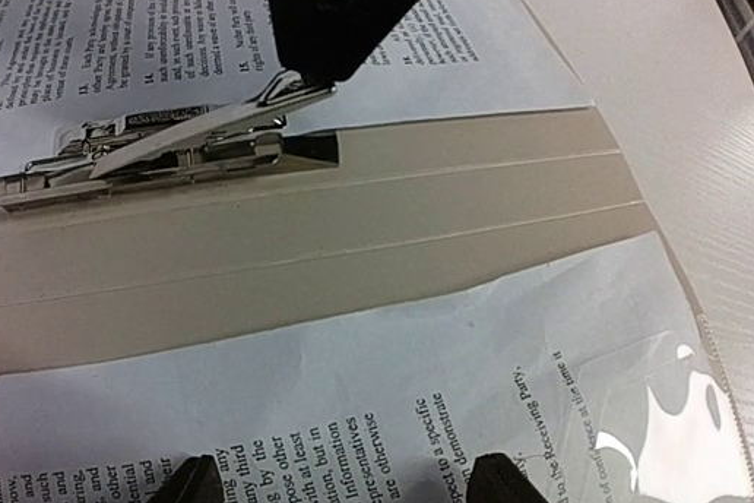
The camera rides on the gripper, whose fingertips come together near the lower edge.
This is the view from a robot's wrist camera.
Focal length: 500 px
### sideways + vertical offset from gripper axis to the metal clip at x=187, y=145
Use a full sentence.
Move the gripper 4.3 cm to the left and 5.3 cm up.

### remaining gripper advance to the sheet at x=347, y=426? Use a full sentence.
The remaining forward travel before the fingers are even with the sheet at x=347, y=426 is 1.9 cm.

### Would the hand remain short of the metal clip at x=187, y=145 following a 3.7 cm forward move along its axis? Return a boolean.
True

